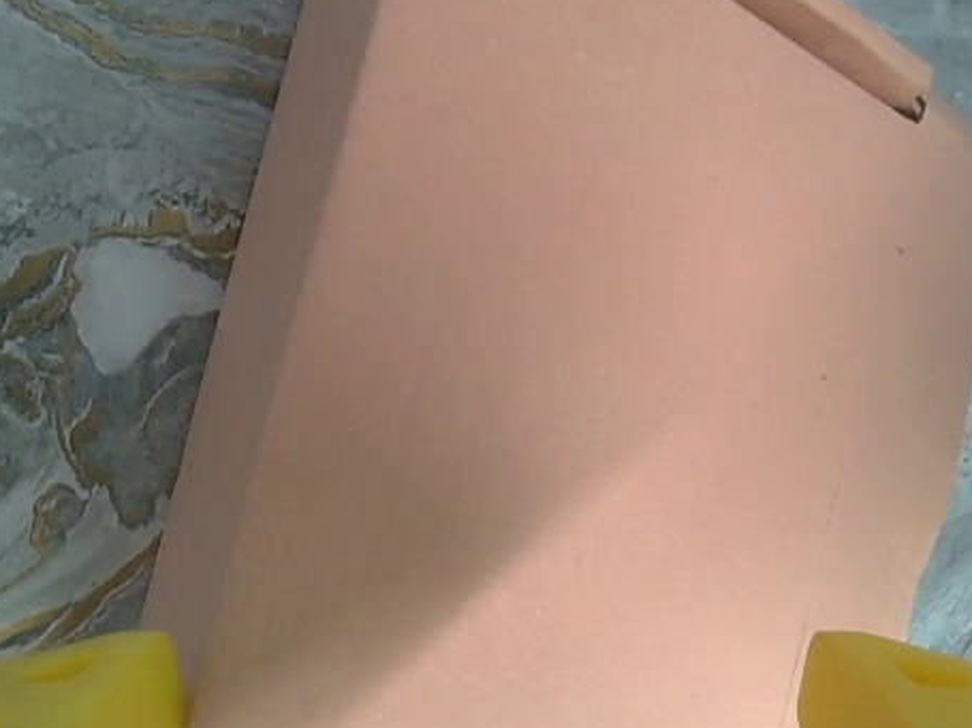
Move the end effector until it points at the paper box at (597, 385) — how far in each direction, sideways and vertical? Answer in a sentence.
To aim the arm at the paper box at (597, 385), jog it 0.6 inches right and 0.7 inches up.
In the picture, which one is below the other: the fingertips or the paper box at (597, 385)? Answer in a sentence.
The fingertips appear below the paper box at (597, 385) in the picture.
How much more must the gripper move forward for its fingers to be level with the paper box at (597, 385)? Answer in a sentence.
The axial distance from the jaws to the paper box at (597, 385) is 1.4 inches.
